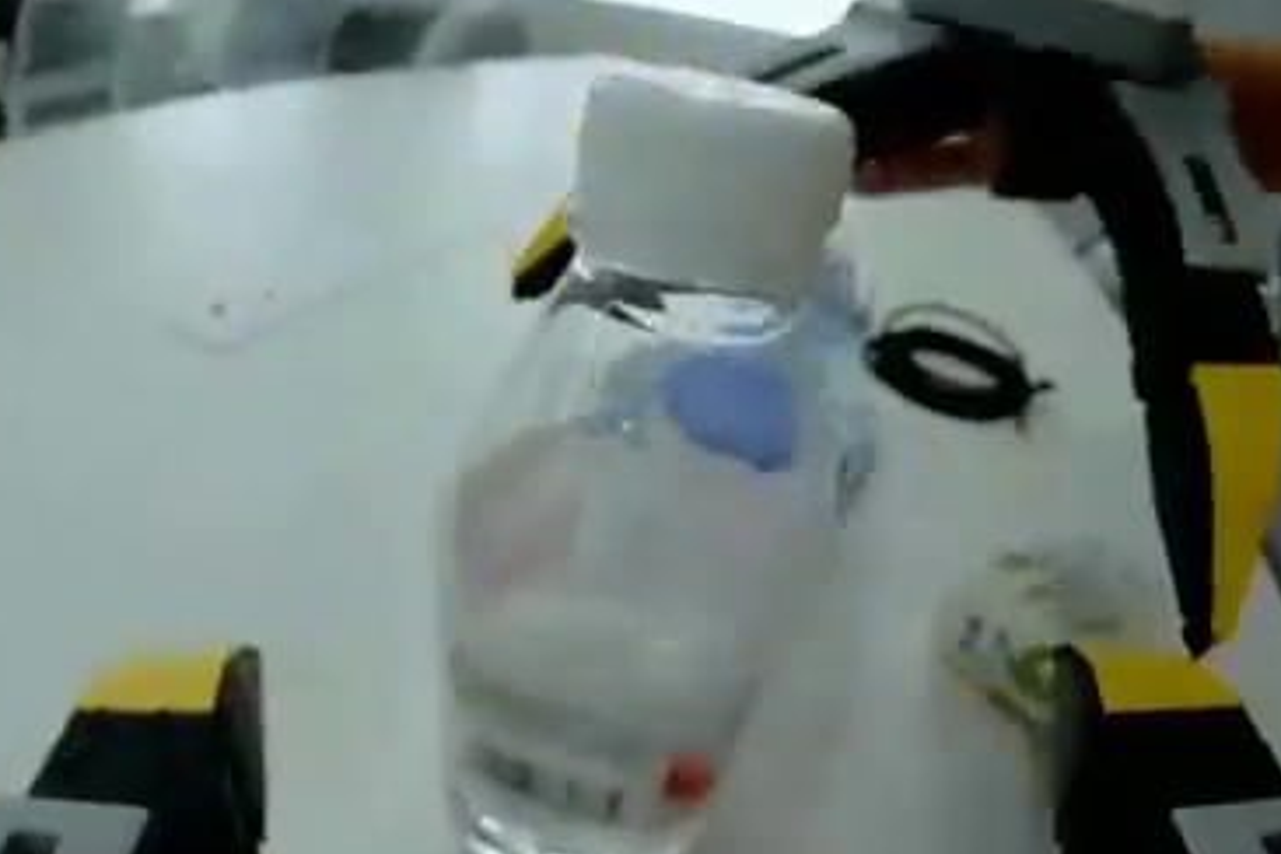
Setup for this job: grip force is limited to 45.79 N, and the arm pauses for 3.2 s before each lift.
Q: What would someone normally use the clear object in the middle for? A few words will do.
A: Holding a drink
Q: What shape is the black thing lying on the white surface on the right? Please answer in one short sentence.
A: It is an oval ring with an open middle.
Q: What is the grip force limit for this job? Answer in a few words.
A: 45.79 N
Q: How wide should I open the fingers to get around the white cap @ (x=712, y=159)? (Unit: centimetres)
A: 2.8
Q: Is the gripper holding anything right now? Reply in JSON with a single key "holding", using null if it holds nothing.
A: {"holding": null}
